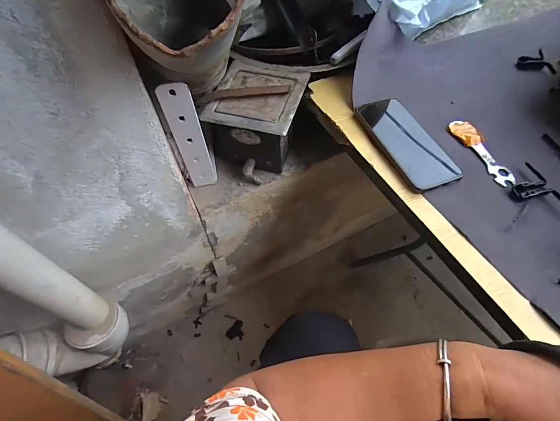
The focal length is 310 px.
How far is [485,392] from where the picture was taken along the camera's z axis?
21.5cm

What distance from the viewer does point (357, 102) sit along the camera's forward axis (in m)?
0.475

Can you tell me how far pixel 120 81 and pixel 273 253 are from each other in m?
0.537

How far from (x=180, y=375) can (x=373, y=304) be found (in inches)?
20.00

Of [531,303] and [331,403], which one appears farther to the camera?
[531,303]

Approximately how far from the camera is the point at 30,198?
0.335 m

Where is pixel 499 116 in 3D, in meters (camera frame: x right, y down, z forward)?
(0.338, -0.144, 0.482)

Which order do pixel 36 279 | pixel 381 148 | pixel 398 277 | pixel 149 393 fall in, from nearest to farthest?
pixel 36 279
pixel 381 148
pixel 149 393
pixel 398 277

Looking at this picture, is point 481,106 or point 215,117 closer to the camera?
point 215,117

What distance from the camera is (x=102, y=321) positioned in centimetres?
49.5

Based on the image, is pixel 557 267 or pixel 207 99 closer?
pixel 557 267

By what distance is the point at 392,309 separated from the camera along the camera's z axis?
810mm

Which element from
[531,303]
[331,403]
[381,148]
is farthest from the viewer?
[381,148]

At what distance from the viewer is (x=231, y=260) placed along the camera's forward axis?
66.2 cm

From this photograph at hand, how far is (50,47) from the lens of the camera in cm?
24.5

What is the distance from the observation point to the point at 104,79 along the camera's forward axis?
11.06 inches

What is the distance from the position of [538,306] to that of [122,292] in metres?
0.606

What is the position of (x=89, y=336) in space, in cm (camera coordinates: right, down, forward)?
(-29.5, 19.4, 48.3)

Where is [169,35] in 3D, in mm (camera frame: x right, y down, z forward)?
(-84, -133, 238)

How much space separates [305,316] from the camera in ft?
1.306

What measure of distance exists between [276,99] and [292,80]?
0.166ft

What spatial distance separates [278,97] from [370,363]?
0.368 meters

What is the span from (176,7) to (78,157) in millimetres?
187
